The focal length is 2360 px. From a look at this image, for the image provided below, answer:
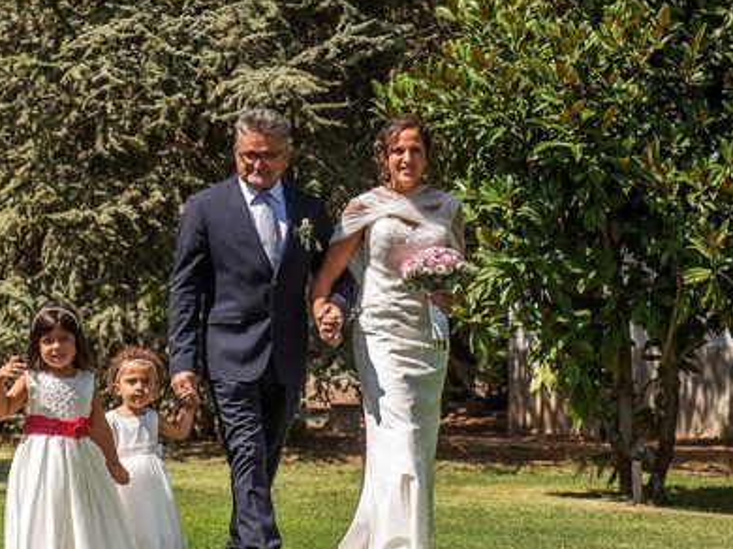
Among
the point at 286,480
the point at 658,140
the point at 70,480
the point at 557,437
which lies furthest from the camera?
the point at 557,437

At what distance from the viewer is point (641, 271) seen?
66.0 feet

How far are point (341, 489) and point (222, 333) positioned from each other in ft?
36.9

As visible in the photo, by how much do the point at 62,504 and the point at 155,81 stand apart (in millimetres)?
15794

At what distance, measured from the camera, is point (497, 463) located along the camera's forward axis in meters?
26.6

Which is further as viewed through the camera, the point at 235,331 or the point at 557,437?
the point at 557,437

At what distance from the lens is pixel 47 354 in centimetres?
1045

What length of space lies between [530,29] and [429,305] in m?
8.79

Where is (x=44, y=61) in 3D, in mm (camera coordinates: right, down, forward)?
(-3628, -2402, 26522)

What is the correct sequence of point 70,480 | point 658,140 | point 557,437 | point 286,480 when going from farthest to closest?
point 557,437 → point 286,480 → point 658,140 → point 70,480

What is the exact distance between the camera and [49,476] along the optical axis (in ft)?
33.9

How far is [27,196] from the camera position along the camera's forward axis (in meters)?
26.5

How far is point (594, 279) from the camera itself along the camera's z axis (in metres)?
19.7

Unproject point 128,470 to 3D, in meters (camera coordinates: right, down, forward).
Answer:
(-1.10, 0.91, 10.89)

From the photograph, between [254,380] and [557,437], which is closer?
[254,380]

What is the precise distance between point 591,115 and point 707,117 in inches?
41.1

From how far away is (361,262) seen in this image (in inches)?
448

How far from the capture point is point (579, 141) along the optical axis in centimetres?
1907

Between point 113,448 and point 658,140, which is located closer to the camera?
point 113,448

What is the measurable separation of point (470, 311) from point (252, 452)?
9.62 metres

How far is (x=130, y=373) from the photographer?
35.8 ft

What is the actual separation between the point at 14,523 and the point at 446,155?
1072 cm

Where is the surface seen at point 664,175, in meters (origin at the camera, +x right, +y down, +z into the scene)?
(2.39, -0.79, 19.06)
